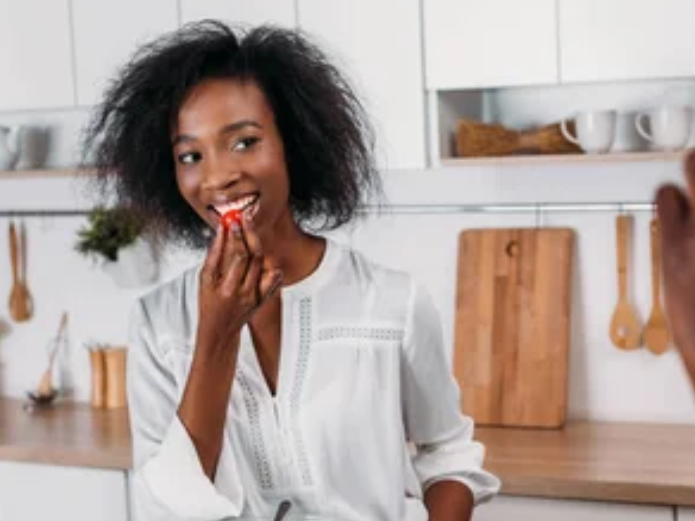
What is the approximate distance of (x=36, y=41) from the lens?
3394 mm

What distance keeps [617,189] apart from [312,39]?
0.80 m

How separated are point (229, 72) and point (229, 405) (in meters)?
0.50

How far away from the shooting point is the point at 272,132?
2015mm

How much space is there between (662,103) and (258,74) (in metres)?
1.25

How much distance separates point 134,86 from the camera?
2.06 metres

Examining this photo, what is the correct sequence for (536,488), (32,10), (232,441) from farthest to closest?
(32,10)
(536,488)
(232,441)

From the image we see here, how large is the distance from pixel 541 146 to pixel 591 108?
241 mm

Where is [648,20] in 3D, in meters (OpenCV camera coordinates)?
(0.62, -0.50, 2.73)

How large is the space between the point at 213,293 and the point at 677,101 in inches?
62.5

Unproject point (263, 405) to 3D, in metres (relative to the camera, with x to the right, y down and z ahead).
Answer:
(-0.12, 0.21, 1.93)

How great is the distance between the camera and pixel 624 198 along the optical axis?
313cm

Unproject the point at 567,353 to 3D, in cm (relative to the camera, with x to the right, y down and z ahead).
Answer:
(52, 22, 312)

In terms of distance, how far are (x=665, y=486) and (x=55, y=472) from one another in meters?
1.45

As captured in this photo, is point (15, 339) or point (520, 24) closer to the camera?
point (520, 24)

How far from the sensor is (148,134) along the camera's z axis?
2.07m

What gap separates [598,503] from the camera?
264 centimetres

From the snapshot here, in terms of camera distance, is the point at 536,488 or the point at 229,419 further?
the point at 536,488

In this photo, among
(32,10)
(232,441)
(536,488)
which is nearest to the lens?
(232,441)

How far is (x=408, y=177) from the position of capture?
10.9 feet

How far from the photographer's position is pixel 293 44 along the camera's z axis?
2090 millimetres

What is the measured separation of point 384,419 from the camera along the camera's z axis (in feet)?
6.45
